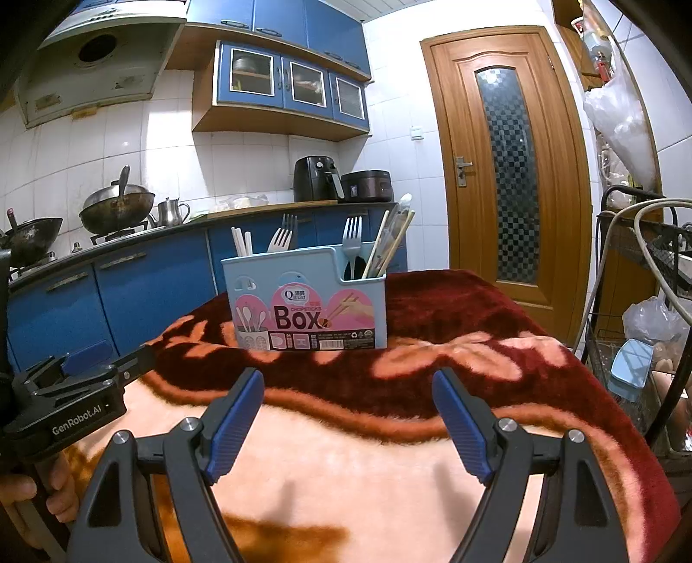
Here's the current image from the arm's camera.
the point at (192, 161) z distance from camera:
102 cm
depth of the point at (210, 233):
73 cm
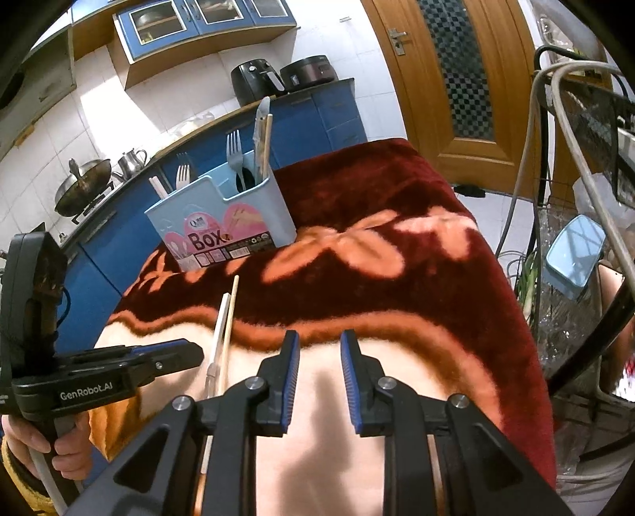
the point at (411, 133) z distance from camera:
121 cm
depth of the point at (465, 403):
6 cm
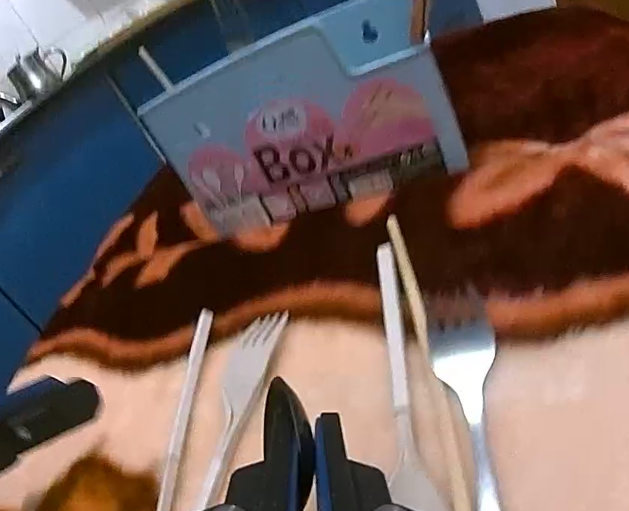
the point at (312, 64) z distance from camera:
24 cm
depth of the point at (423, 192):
25 cm
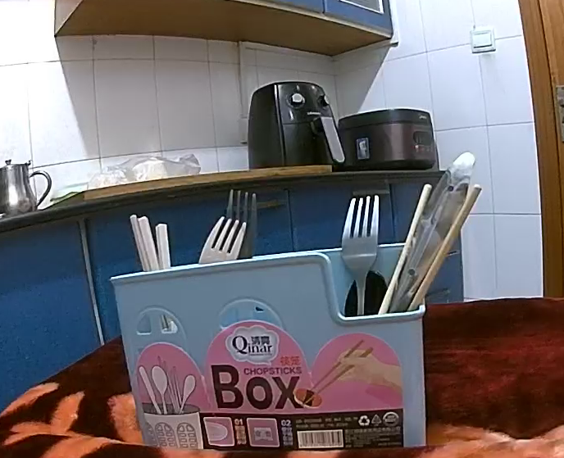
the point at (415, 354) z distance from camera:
26 cm
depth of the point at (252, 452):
27 cm
